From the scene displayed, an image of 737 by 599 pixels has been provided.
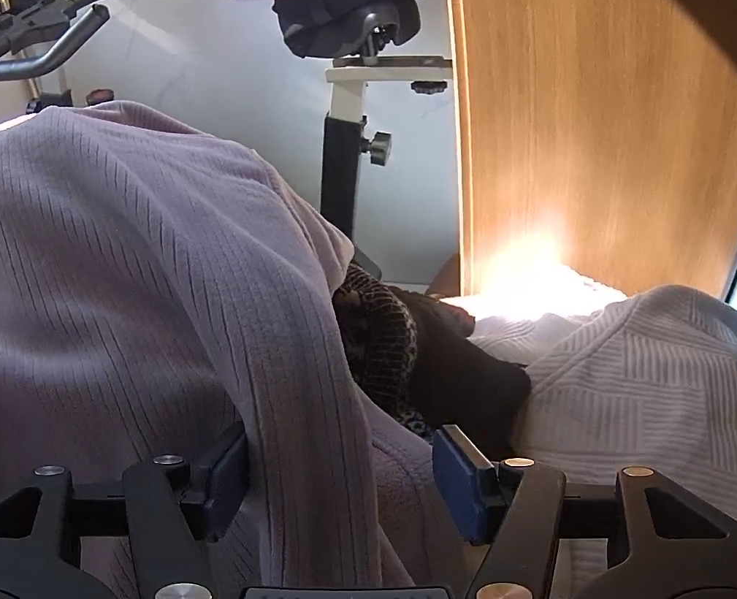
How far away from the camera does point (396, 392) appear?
351 mm

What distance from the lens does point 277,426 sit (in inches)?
4.69

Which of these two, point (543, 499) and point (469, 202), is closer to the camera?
point (543, 499)

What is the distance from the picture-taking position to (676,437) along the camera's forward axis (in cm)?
29.7

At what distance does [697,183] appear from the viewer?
456mm

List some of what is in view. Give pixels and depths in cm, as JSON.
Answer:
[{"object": "dark patterned garment", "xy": [444, 369], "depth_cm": 36.7}, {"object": "white textured cloth", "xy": [648, 383], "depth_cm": 33.6}, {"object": "wooden panel", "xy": [590, 91], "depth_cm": 42.7}]

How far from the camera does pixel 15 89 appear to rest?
3.665 ft

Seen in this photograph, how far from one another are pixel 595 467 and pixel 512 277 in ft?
1.025

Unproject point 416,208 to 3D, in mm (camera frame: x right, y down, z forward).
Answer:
(104, -196, 1170)

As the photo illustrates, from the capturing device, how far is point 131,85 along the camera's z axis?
1152 mm

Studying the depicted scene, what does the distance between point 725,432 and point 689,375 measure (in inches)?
2.03

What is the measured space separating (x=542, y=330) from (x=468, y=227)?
178 millimetres

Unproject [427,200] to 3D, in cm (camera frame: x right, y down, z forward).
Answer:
(12.6, -21.0, 115.0)

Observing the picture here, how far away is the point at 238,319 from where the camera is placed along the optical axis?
0.408ft

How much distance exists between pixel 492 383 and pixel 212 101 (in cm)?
104.4

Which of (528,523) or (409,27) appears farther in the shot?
(409,27)

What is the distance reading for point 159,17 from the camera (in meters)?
1.040

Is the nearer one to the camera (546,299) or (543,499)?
(543,499)
